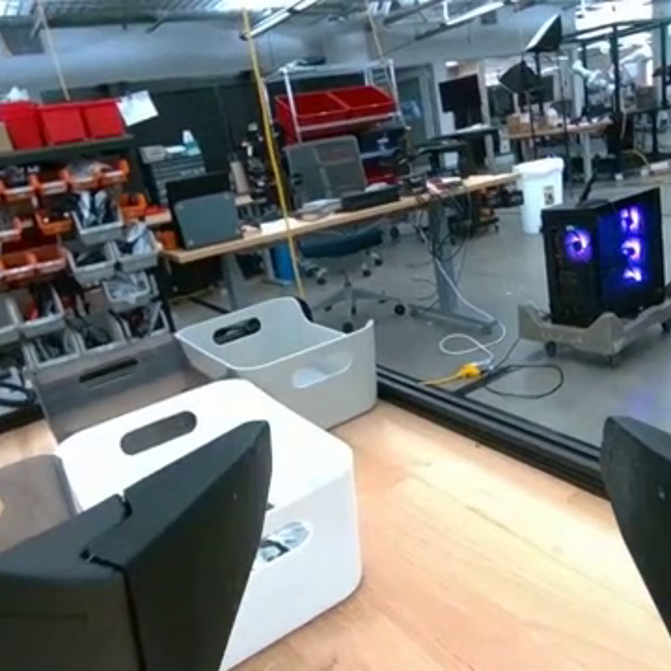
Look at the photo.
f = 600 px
How far past the fingertips, in the pointing direction, is the white bin near (x=308, y=362)?
[a] 81.9 centimeters [b] 175.9 centimeters [c] 17.8 centimeters [d] 38.2 centimeters
-> [d]
The white bin near (x=308, y=362) right of the gripper?
[a] No [b] Yes
-> [a]
